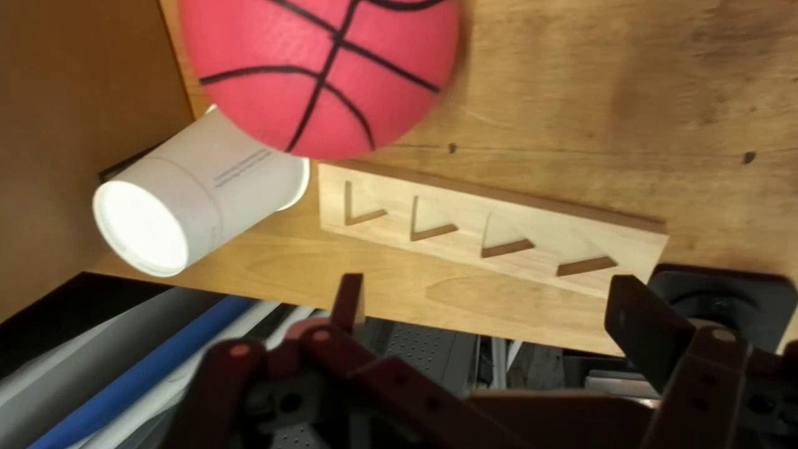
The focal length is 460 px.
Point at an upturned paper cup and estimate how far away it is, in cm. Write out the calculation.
Position in the image: (199, 186)
Opposite edges: (166, 141), (233, 238)
Apparent span = √((233 - 166)² + (238 - 141)²) = 118 px
True span ≈ 6.6 cm
Distance from the camera = focal length · true span / apparent span = 460 · 6.6 / 118 = 25.7 cm
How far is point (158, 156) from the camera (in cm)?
25.1
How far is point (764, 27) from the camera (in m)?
0.201
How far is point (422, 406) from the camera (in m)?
0.084
